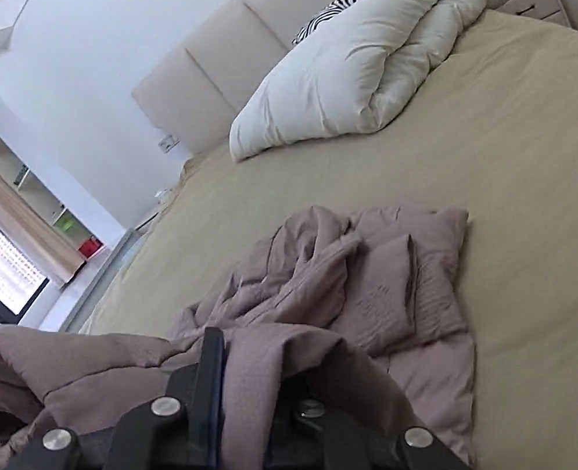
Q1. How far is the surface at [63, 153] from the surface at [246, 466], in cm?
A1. 266.5 centimeters

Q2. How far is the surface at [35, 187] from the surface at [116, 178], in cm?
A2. 83.3 centimeters

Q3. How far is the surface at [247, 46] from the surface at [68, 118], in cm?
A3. 148.1 centimeters

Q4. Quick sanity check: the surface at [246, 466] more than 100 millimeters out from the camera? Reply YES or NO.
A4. NO

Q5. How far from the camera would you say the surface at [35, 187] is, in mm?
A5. 2419 millimeters

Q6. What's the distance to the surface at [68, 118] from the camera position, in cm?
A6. 218.9 centimeters

